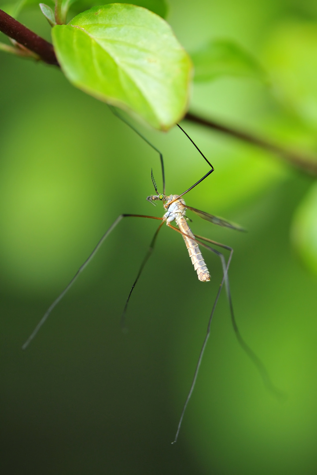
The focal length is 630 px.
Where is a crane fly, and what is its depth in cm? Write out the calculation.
Location: (193, 251)
Opposite edges: (115, 109), (276, 394)
Span in the image = sqrt((276 - 115)**2 + (394 - 109)**2) = 327 px
Real span ~ 6.2 cm
Distance = focal length * real span / span in the image = 630 * 6.2 / 327 = 11.9 cm
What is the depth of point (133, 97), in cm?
8.0
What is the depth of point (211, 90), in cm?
17.1
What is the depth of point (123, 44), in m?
0.084
